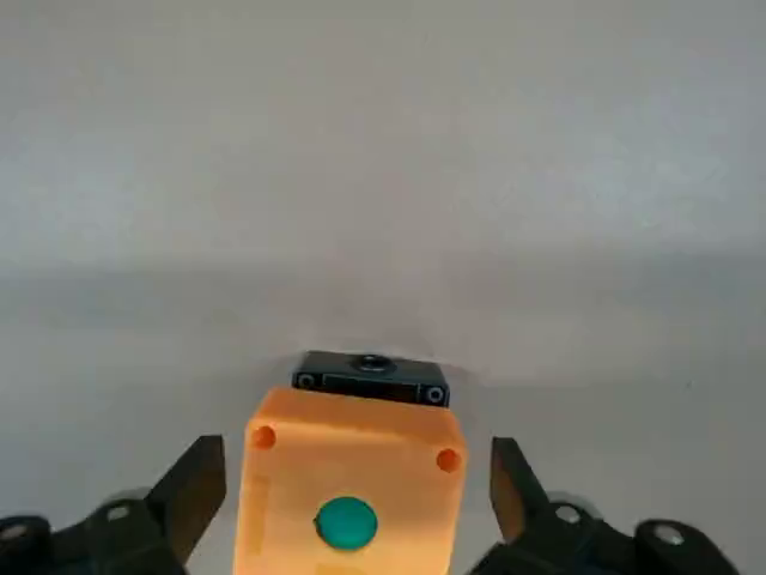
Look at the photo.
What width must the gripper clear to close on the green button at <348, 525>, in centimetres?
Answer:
2.1
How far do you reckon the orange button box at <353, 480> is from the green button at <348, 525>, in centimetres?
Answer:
1.6
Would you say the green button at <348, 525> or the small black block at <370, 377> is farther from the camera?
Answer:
small black block
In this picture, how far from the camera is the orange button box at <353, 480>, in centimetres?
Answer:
15.5
